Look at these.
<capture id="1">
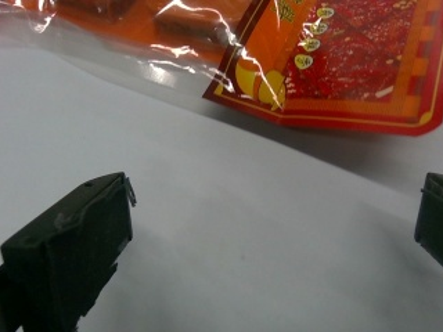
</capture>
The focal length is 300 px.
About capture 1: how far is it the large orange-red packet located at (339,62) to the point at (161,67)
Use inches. About 3.4 inches
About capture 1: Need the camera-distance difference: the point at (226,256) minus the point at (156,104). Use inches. About -1.4 inches
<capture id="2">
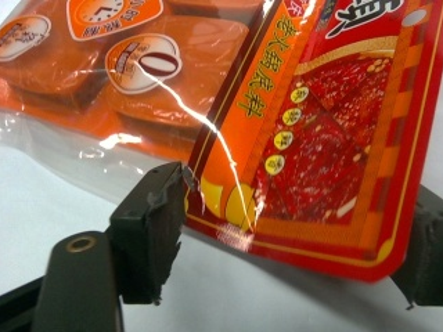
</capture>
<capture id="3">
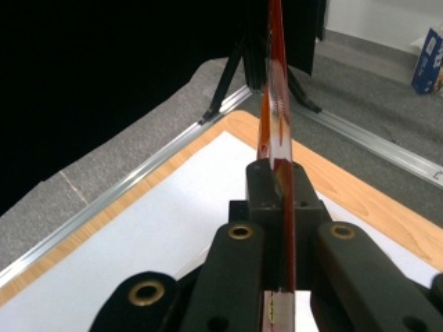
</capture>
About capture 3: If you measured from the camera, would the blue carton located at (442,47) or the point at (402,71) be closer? The blue carton located at (442,47)
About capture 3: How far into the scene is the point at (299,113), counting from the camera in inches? About 54.5 inches
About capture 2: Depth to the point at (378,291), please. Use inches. About 3.9 inches
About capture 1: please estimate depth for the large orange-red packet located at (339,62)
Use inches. About 4.7 inches
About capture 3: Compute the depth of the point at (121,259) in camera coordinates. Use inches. About 15.5 inches
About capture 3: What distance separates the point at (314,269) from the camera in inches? About 2.9 inches
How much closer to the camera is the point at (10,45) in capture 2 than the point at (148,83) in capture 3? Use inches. 41.7 inches
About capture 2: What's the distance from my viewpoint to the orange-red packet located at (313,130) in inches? About 4.4 inches
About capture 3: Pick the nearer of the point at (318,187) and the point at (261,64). The point at (318,187)
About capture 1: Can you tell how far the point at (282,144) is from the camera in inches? About 4.9 inches
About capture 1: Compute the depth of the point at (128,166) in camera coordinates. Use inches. About 5.1 inches
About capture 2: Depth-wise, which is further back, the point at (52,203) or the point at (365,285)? The point at (52,203)
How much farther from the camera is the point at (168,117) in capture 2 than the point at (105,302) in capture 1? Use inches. 1.0 inches
